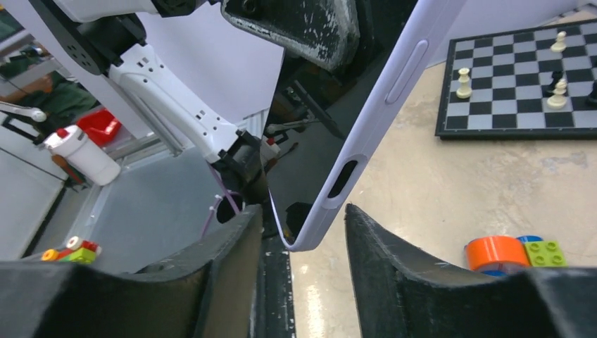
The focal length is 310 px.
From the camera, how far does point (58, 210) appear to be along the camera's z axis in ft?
8.39

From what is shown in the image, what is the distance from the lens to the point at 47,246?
2266 mm

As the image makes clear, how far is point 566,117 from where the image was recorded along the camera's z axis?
1.519 ft

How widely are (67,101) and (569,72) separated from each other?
6.552 ft

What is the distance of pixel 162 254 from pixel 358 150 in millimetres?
612

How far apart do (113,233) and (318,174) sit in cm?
75.5

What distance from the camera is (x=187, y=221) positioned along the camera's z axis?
2.100 feet

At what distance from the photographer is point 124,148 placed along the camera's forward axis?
1047 mm

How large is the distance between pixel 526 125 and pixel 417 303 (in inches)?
21.28

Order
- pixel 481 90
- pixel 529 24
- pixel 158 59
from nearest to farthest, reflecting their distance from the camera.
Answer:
pixel 158 59 → pixel 481 90 → pixel 529 24

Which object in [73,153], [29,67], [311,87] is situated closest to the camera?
[311,87]

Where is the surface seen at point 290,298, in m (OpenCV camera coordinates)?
(-0.021, 0.186, 0.452)

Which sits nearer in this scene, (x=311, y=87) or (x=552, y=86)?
(x=311, y=87)

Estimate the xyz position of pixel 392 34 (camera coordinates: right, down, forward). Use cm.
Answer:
(2.2, -3.4, 7.5)

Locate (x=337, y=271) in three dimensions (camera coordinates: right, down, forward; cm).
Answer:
(5.0, 14.7, 45.7)

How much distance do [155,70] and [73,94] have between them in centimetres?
159.4

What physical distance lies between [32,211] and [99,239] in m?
2.38

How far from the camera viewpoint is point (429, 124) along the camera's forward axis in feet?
1.91

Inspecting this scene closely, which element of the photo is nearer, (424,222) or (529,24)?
(424,222)

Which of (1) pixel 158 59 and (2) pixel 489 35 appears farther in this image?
(2) pixel 489 35

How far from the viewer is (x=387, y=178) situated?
53.6cm

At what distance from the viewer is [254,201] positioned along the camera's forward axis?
1.864 ft

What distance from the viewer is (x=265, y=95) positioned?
0.79 metres
